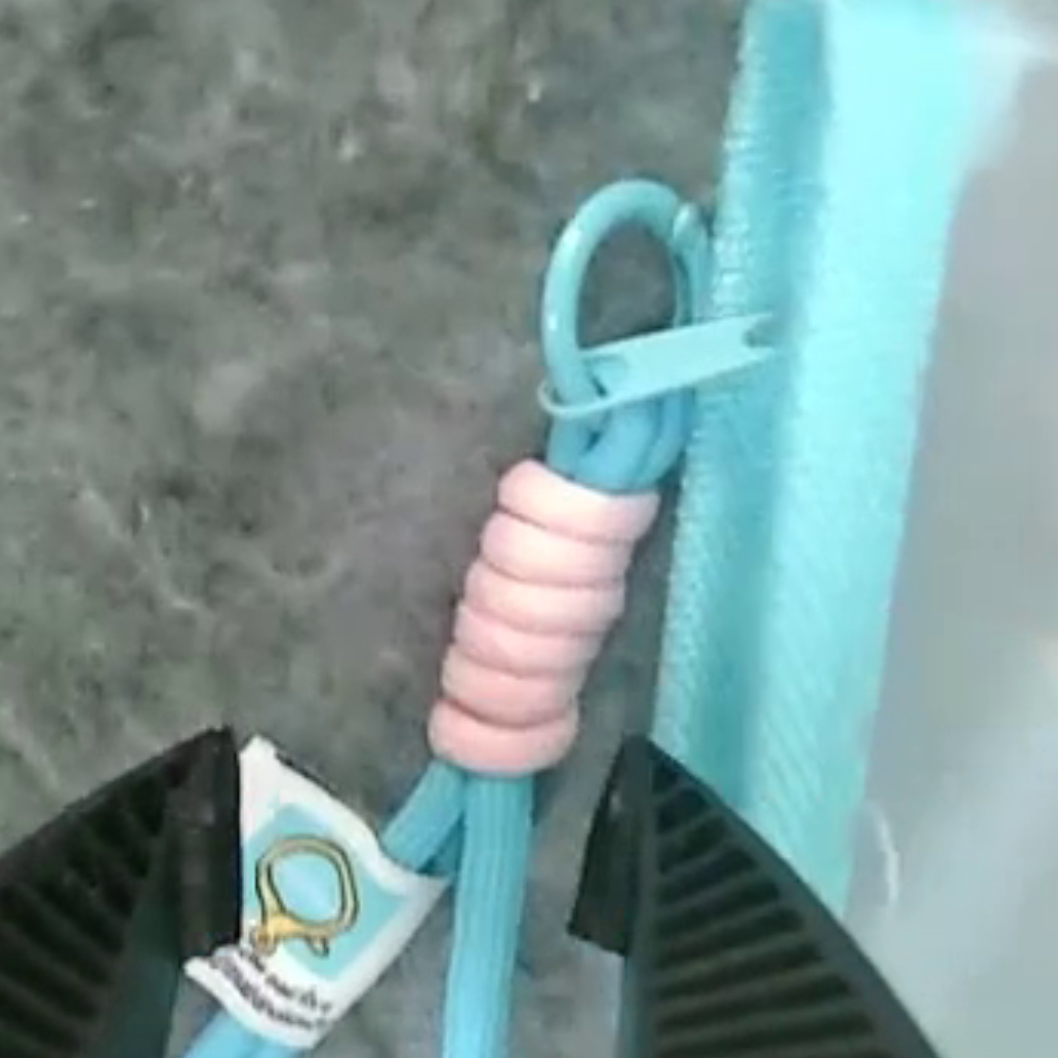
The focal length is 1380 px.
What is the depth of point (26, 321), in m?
0.136
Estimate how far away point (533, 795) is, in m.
0.154
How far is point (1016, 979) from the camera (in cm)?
16.1
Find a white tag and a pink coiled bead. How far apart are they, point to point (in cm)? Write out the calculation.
White tag: pixel (333, 908), depth: about 15.3 cm
Pink coiled bead: pixel (558, 545), depth: about 13.5 cm
Offset in the image plane: about 4.6 cm
Depth offset = 15.3 - 13.5 = 1.8 cm
Total distance = sqrt(offset in the image plane^2 + depth offset^2) = sqrt(4.6^2 + 1.8^2) = 4.9 cm
